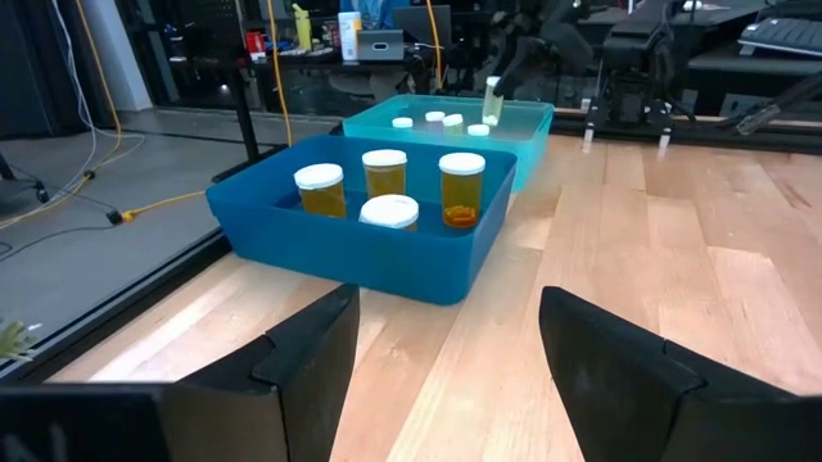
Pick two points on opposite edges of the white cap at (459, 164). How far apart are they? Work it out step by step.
True span ≈ 4.4 cm
Edge pixels: (439, 164), (484, 164)
Span in the image = 484 − 439 = 45 px
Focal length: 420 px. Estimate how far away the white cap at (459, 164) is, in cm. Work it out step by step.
Depth = focal length × true span ÷ span in the image = 420 × 4.4 ÷ 45 = 41.1 cm
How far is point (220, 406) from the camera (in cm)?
4.6
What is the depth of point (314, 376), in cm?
7.3
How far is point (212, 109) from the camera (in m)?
4.116
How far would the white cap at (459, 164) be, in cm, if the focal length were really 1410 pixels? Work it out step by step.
Depth = focal length × true span ÷ span in the image = 1410 × 4.4 ÷ 45 = 137.9 cm
